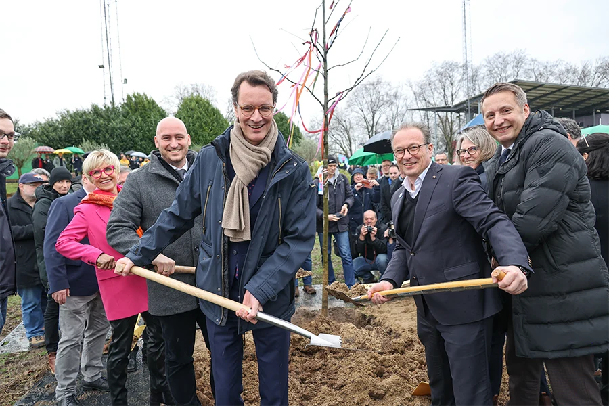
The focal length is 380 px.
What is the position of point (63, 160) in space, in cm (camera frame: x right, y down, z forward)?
(-1557, -274, 2433)

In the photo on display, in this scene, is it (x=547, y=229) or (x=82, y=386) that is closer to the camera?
(x=547, y=229)

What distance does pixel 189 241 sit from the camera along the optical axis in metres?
2.83

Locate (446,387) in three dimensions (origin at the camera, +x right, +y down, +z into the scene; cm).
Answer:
(97, 126, 257)

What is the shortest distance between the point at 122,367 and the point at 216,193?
1815 millimetres

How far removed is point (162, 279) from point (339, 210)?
4619 mm

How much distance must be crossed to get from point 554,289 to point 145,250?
2416 mm

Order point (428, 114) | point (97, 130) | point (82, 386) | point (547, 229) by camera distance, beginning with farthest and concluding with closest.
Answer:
point (428, 114) > point (97, 130) > point (82, 386) > point (547, 229)

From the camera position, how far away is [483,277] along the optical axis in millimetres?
2328

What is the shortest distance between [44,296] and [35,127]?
32168mm

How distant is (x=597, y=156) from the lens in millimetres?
2973

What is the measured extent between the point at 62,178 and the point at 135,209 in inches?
98.0

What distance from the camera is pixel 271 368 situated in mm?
2176

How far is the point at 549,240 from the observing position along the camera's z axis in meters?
2.16

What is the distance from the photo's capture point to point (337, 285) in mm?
4855

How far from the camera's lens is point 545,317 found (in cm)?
216

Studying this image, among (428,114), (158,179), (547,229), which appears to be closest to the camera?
(547,229)

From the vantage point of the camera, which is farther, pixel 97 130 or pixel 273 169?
pixel 97 130

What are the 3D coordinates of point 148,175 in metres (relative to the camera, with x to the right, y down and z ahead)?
(-1.19, -0.21, 2.86)

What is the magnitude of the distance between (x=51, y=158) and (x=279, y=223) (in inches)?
1206

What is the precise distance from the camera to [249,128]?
214 centimetres

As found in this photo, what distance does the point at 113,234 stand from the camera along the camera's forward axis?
104 inches

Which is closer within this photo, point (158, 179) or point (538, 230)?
point (538, 230)
